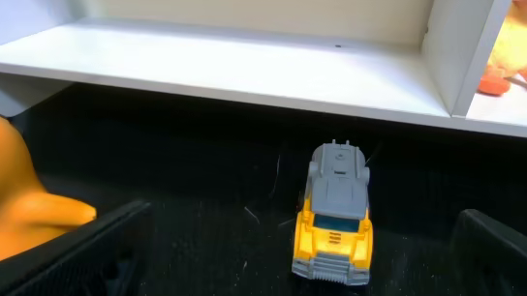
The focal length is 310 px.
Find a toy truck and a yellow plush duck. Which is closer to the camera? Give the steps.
Toy truck: pixel (331, 257), depth: about 21.5 cm
Yellow plush duck: pixel (512, 53), depth: about 32.2 cm
Depths: 21.5 < 32.2
Closer: toy truck
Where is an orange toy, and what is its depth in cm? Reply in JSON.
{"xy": [30, 215], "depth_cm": 19.5}
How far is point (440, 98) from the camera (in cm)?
30.9
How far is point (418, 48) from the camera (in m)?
0.431
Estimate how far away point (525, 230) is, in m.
0.287
